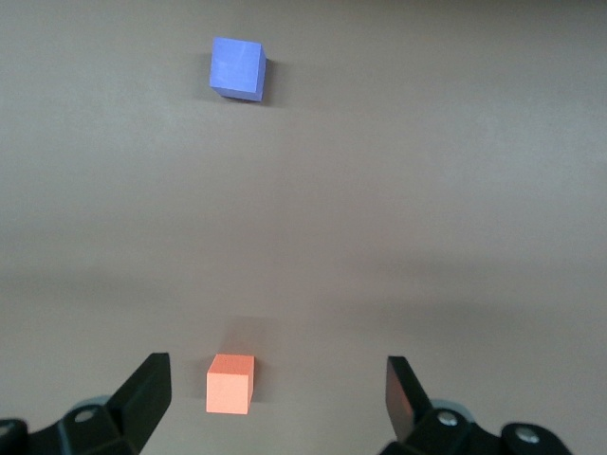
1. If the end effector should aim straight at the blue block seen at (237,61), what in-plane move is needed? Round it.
It needs 7 centimeters left and 23 centimeters up.
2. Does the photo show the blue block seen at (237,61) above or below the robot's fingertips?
In the photo, the blue block seen at (237,61) is above the robot's fingertips.
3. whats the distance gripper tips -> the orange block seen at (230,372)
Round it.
41 centimeters away.
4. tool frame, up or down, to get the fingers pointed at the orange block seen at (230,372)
It's down in the gripper's frame.
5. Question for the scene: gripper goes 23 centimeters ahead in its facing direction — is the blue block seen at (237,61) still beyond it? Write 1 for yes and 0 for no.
1
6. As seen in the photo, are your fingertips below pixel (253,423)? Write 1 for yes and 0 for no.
0.
